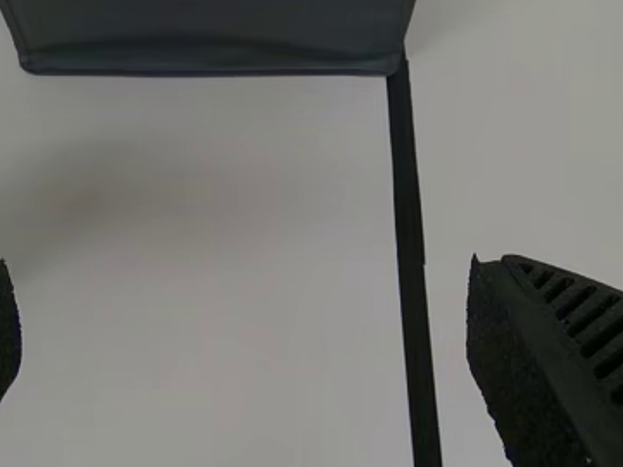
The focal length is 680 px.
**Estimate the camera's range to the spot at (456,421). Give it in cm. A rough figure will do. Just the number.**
43

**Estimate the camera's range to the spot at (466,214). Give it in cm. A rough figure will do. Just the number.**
49

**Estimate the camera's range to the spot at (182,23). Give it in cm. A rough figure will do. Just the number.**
48

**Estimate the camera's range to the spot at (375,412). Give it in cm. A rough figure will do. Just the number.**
43

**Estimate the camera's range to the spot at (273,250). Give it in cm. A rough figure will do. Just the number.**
47

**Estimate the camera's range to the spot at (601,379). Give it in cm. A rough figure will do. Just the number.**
8

